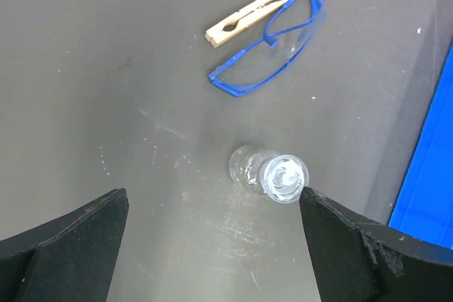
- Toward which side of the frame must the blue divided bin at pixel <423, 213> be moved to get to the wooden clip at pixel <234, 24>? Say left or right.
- left
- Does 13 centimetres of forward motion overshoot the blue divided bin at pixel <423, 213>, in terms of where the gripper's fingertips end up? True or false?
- true
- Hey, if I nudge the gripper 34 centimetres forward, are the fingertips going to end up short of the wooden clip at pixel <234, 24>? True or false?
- false
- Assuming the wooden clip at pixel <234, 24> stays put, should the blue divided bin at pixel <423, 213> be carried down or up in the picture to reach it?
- up
